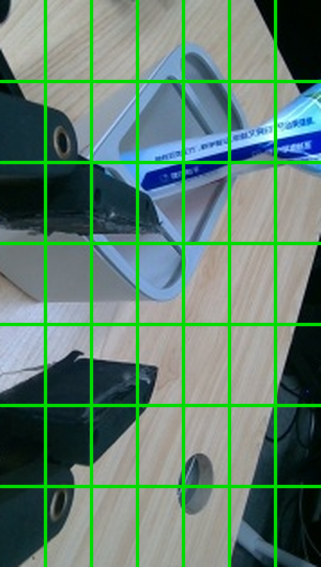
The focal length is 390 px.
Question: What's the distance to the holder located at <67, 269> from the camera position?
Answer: Approximately 192 mm

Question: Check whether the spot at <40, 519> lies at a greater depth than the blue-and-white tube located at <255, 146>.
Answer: No

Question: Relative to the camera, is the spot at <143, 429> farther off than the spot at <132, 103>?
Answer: Yes

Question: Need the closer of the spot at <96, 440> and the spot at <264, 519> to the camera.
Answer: The spot at <96, 440>

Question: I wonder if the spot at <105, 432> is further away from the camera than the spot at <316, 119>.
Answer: No

